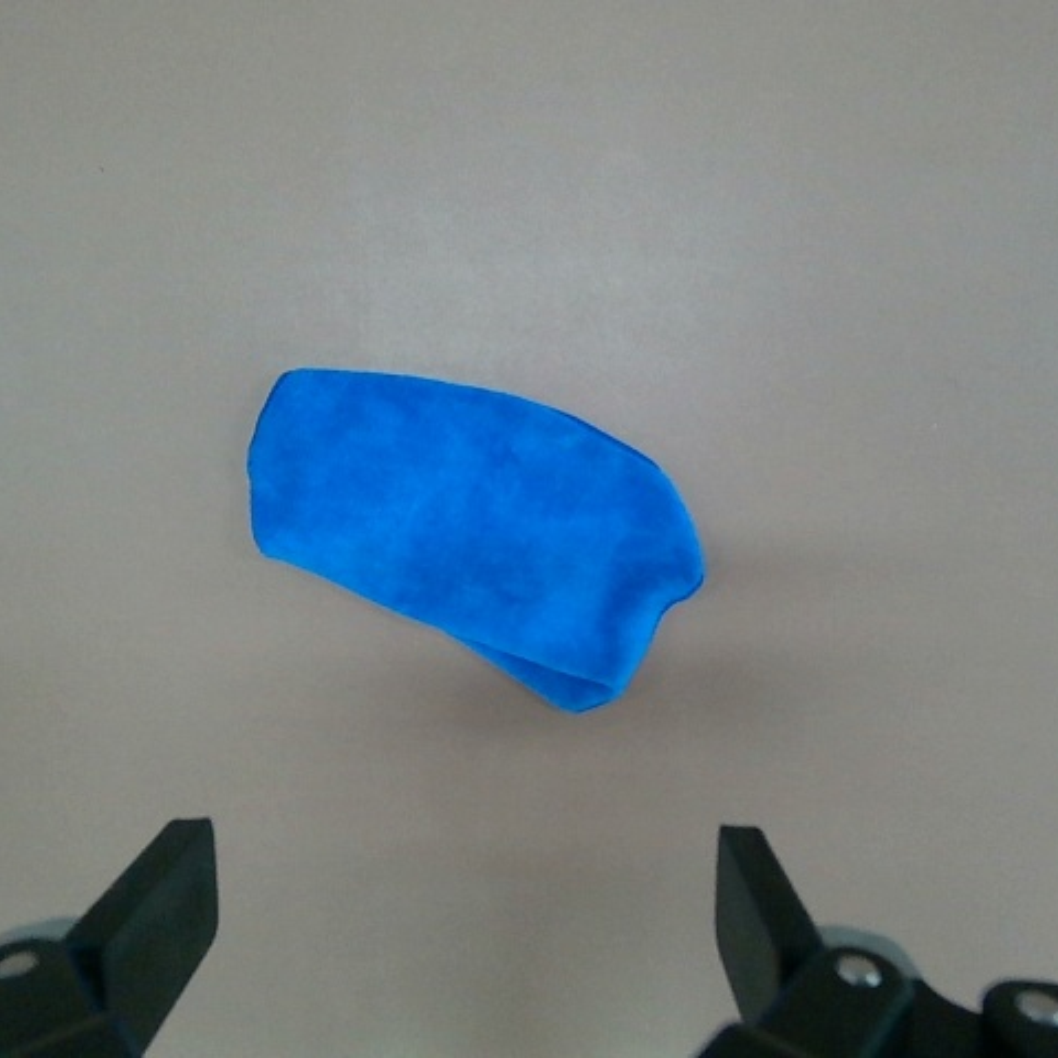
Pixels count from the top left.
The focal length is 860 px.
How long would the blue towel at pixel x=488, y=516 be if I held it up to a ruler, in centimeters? 28.5
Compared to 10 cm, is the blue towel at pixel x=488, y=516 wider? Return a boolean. True
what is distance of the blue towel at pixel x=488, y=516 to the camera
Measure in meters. 0.549
